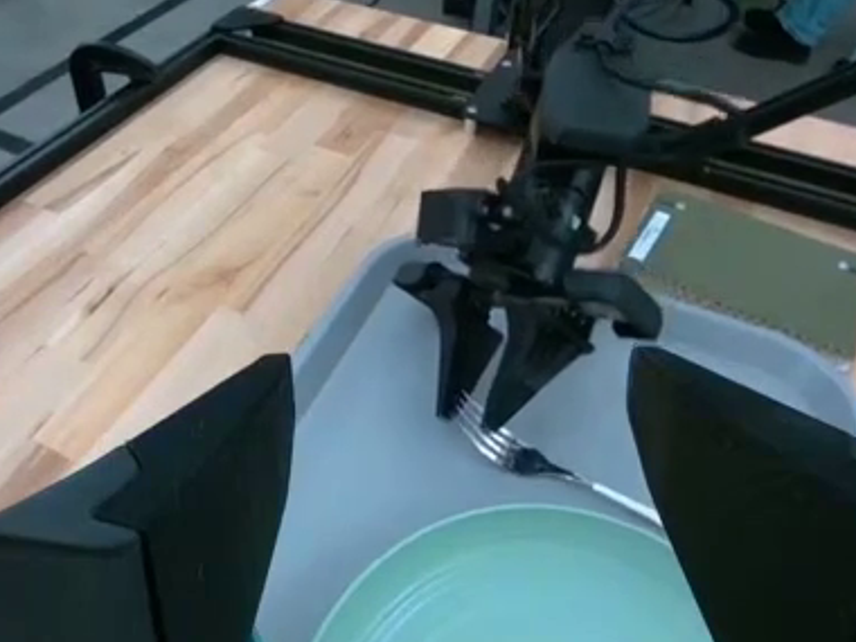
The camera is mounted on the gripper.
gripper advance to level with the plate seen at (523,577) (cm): 21.7
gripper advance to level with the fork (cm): 29.6
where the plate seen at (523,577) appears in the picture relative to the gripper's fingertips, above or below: below
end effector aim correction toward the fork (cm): right by 5.9 / down by 21.8
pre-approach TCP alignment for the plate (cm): right by 6.0 / down by 24.6
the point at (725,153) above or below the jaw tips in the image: above
